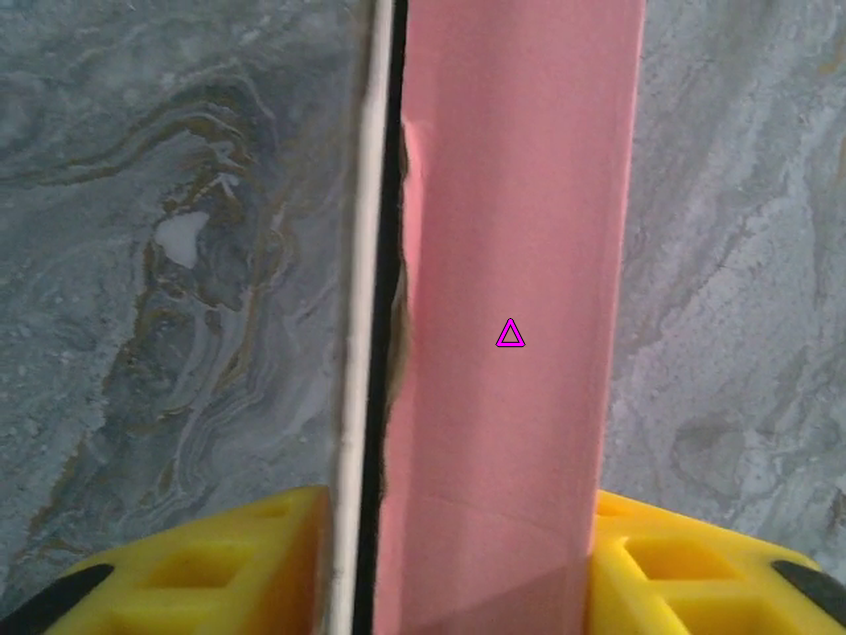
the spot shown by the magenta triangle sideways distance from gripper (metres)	right by 0.009
